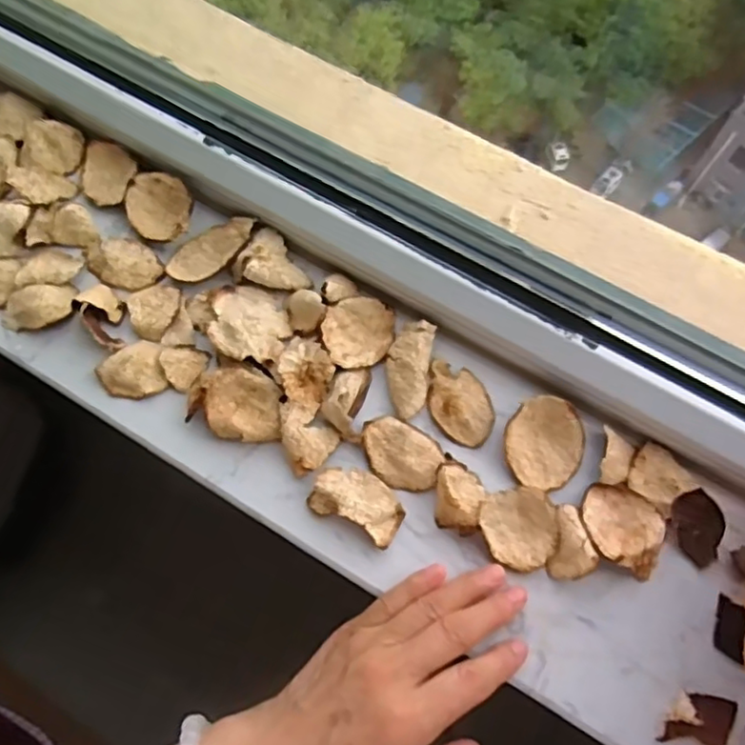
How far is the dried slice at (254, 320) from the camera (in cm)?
39.0
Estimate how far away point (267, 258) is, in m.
0.396
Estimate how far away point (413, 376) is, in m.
0.372
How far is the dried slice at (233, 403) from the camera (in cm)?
37.3
